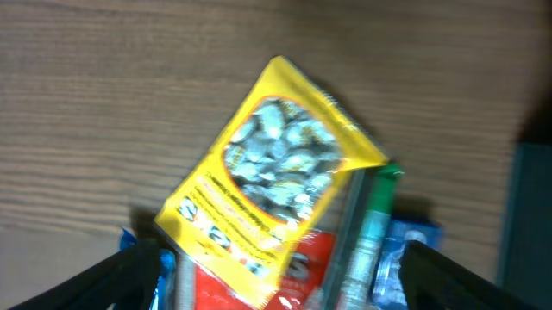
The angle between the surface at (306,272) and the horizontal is 32°.
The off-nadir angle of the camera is 11°.
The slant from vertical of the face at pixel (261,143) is 75°.
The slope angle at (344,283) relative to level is 16°.
